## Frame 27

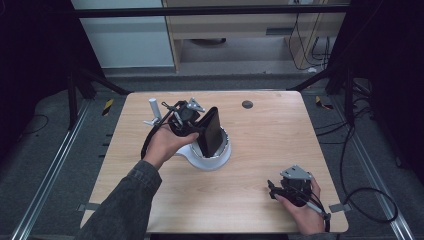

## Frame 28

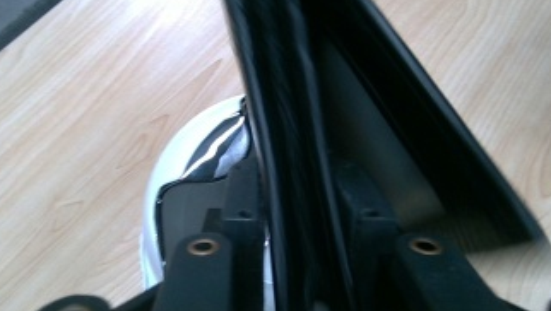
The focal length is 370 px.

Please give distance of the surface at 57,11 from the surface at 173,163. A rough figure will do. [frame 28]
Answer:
303 millimeters.
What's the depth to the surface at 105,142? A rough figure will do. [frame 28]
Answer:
307 millimeters.
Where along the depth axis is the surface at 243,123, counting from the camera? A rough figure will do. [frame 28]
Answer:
175 millimeters.
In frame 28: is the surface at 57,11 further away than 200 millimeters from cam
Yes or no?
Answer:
Yes.
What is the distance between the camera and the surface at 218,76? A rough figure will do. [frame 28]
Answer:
331 millimeters.
